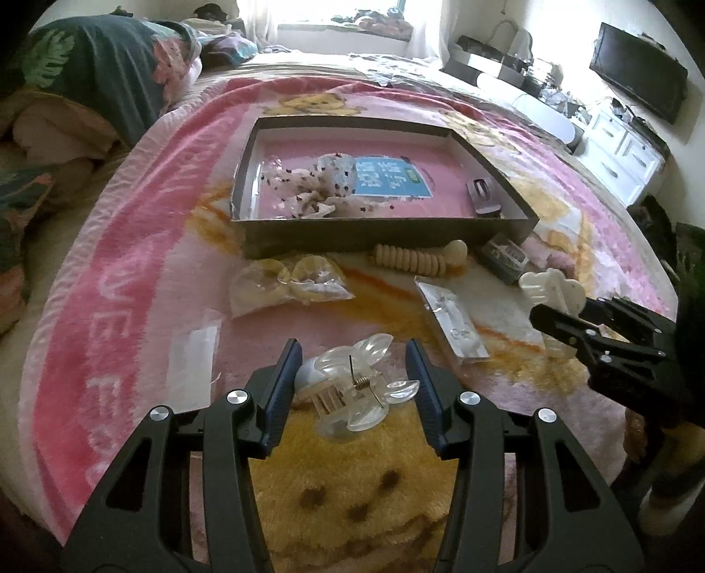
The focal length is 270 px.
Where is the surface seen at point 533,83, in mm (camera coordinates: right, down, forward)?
(1507, -1632, 1407)

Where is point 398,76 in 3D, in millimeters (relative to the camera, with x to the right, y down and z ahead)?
(161, -712, 737)

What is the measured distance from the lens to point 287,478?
0.109 m

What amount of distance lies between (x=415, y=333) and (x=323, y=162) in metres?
0.177

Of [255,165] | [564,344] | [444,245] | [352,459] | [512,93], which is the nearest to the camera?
[352,459]

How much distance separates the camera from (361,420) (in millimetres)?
94

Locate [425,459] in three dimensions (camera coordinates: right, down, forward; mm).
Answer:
(41, 99, 122)

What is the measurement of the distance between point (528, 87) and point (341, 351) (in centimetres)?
259.7

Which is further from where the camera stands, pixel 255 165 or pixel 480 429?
pixel 255 165

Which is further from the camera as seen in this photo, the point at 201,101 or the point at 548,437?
the point at 201,101

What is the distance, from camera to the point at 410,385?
0.315ft

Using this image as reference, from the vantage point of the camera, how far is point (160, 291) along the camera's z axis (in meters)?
0.171

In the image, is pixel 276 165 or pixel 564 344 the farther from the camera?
pixel 276 165

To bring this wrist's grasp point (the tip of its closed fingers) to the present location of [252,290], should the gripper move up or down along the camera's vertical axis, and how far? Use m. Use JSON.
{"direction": "up", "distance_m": 0.028}

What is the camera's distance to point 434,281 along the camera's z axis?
0.681 feet

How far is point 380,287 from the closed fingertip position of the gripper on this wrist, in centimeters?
7.8

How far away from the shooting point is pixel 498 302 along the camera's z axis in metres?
0.205

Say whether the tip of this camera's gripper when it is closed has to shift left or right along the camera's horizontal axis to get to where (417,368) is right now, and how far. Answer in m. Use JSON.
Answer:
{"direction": "right", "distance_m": 0.025}

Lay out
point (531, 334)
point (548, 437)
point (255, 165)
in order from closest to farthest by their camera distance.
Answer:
point (548, 437)
point (531, 334)
point (255, 165)

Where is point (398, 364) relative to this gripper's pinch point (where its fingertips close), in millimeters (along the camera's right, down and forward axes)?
(29, 16, 29)

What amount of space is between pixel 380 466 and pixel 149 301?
194mm

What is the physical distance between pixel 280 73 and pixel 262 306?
91.1cm

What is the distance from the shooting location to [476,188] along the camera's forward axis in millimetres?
287

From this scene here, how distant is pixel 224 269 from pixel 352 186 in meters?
0.136

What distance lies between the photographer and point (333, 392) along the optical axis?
100 millimetres

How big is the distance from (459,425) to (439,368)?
2.9 cm

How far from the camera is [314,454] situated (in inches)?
4.71
